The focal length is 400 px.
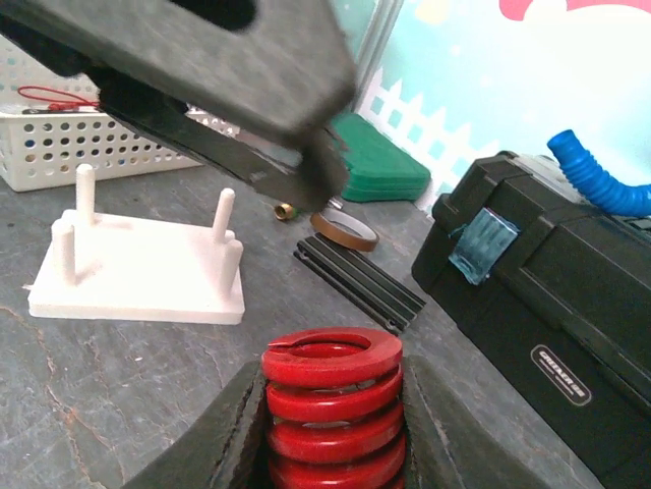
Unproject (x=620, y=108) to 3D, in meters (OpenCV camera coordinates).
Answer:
(0.372, -0.167, 0.487)

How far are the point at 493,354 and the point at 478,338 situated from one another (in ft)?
0.073

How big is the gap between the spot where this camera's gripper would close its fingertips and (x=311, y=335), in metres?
0.013

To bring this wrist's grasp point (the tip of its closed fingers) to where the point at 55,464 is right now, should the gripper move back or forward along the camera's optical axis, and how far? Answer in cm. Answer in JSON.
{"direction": "forward", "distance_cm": 13.0}

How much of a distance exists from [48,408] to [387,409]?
261 mm

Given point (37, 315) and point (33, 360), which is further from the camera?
point (37, 315)

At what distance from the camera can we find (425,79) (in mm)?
704

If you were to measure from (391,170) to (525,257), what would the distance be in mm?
300

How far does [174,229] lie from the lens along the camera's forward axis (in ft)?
1.320

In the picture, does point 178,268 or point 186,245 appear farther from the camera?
point 186,245

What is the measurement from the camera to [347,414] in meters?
0.072

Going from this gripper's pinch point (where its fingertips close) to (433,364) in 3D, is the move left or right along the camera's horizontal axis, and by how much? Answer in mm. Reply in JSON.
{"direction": "right", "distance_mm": 111}

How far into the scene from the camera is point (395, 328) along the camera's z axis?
0.407 metres

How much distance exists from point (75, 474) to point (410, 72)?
739 mm

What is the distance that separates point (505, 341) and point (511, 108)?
1.212 ft

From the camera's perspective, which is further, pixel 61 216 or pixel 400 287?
pixel 400 287

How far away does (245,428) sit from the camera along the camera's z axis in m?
0.066

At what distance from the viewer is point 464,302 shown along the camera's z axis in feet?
1.457

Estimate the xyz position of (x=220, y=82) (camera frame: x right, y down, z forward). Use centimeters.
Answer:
(-1.4, -2.2, 5.4)

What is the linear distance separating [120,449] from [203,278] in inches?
6.04

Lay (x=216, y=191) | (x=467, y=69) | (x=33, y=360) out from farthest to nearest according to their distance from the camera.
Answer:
(x=467, y=69)
(x=216, y=191)
(x=33, y=360)

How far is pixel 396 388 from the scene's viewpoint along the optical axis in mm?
79

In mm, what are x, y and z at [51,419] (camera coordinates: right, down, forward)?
(-169, 109, 243)

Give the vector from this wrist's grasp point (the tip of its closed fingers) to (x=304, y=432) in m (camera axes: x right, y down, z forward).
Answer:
(-0.004, 0.002, -0.023)

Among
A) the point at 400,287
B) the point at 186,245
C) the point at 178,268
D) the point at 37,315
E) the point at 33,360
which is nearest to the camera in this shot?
the point at 33,360

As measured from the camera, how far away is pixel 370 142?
27.76 inches

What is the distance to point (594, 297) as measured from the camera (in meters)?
0.335
